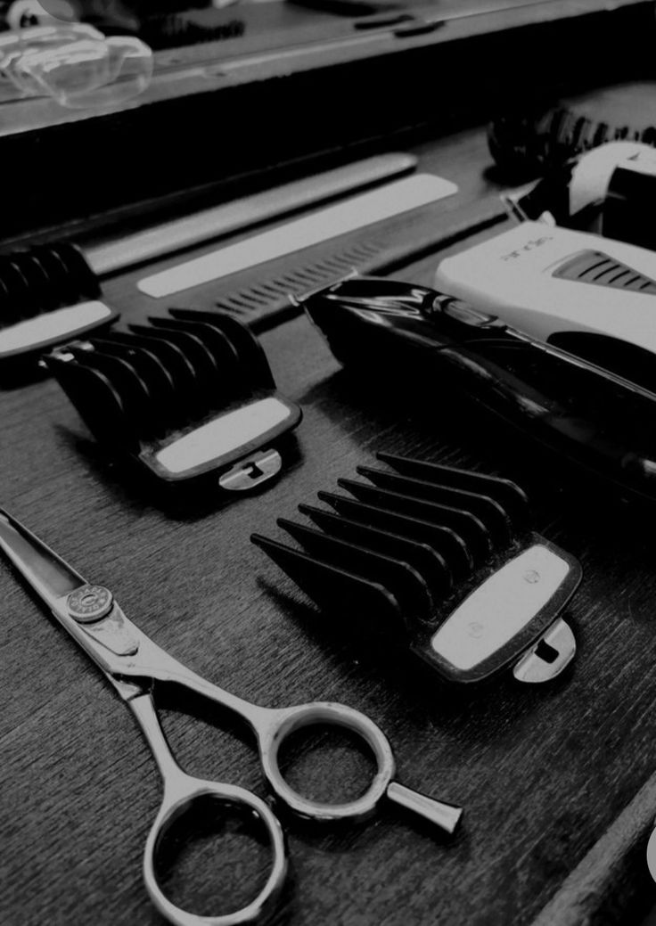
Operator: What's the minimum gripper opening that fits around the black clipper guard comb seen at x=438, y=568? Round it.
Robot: Edge to edge, the black clipper guard comb seen at x=438, y=568 spans 4 cm.
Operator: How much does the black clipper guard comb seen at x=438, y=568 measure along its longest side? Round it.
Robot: Judging from the image, the black clipper guard comb seen at x=438, y=568 is about 6 cm long.
